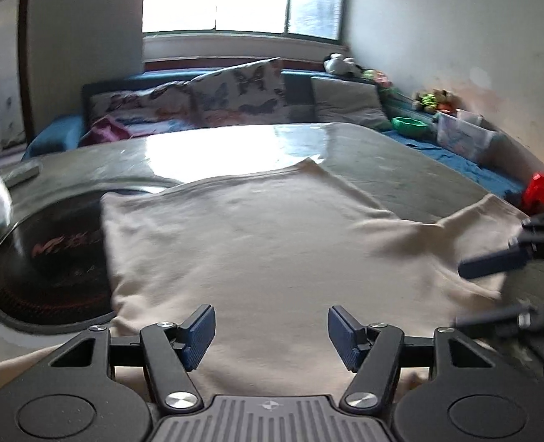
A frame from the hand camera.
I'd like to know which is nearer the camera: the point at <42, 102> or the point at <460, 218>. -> The point at <460, 218>
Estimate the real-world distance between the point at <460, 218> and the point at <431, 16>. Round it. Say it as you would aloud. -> Two hundred sixty centimetres
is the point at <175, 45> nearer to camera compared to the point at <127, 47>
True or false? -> False
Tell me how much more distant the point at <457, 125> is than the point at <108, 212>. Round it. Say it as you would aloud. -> One hundred forty-five centimetres
